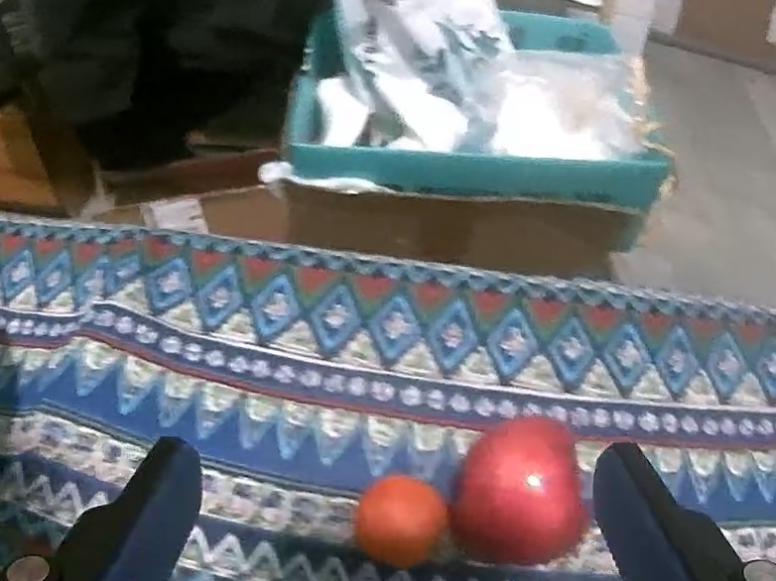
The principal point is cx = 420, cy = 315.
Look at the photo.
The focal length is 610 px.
pos of the red apple relative to cam, x right, y down, z forward, in millimeters

(53, 87, 251)

